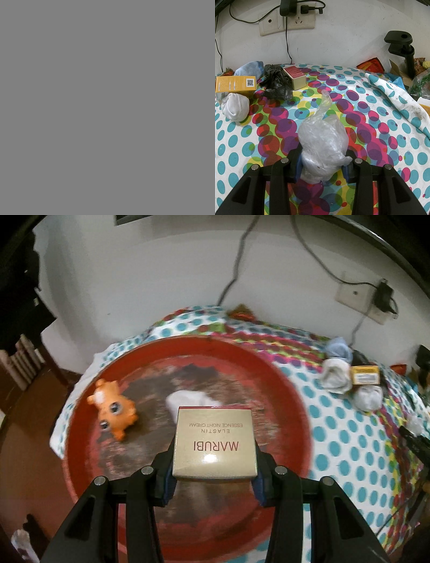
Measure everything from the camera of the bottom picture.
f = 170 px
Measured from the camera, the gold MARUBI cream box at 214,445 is 82 millimetres away.
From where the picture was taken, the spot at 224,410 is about 92 millimetres away.
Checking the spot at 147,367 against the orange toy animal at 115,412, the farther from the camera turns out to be the spot at 147,367.
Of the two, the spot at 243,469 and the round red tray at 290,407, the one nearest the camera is the spot at 243,469.
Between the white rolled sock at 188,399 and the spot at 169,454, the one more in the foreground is the spot at 169,454.
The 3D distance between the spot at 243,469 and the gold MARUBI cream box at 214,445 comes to 19 millimetres.
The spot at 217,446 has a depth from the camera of 82 millimetres.
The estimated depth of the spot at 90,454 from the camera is 178 millimetres.
